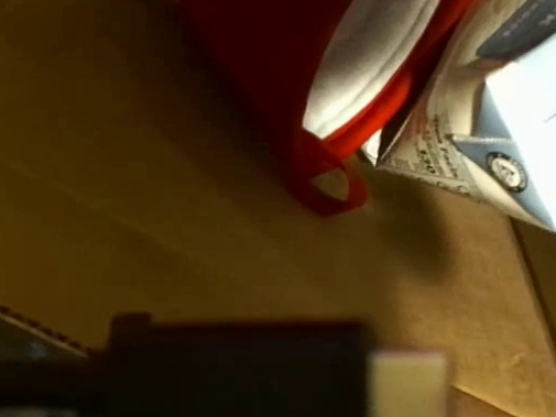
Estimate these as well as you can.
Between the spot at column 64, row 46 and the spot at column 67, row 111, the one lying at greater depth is the spot at column 64, row 46.
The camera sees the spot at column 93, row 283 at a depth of 19.9 centimetres.
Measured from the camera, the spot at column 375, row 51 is 32.9 centimetres away.
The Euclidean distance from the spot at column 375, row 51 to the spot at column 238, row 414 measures 25.7 centimetres.
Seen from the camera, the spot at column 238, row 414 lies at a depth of 9.0 centimetres.
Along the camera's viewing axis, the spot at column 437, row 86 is 29.3 centimetres out.
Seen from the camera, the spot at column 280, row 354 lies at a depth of 9.1 centimetres.
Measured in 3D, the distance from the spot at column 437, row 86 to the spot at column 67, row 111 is 13.1 centimetres.
